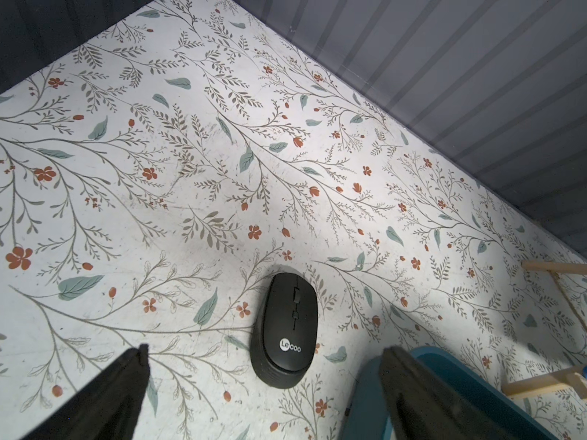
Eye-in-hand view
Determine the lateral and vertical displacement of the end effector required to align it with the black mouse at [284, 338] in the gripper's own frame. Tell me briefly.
The gripper should go 2.1 cm right and 10.1 cm down.
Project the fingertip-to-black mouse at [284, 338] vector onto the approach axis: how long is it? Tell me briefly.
9.0 cm.
